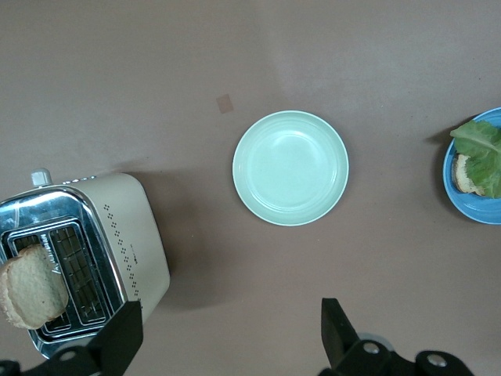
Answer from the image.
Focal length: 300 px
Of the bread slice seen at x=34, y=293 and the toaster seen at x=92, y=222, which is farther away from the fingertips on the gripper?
the bread slice
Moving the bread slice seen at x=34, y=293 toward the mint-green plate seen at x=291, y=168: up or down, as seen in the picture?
up
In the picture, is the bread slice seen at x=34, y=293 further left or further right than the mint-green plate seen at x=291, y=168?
left
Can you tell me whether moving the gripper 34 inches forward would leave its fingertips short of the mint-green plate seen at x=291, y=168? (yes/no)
no
